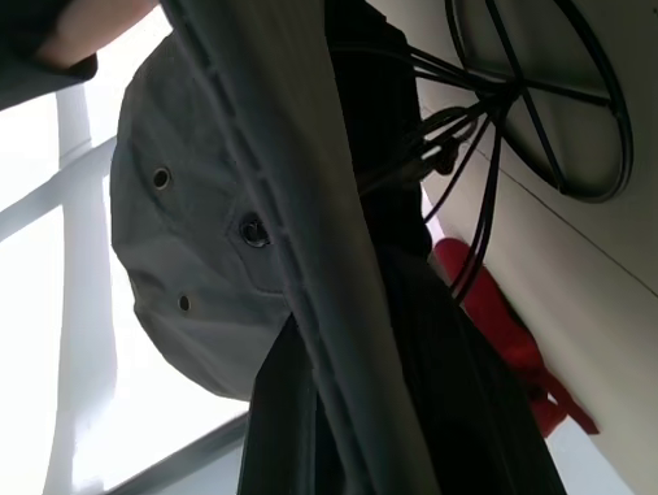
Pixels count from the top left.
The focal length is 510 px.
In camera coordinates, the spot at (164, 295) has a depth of 13.8 cm.
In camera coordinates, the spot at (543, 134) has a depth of 21.7 cm.
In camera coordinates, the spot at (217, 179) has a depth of 11.3 cm.
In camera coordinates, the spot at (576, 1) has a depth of 15.0 cm.
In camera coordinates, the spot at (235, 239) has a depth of 11.4 cm.
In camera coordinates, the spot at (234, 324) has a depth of 12.5 cm.
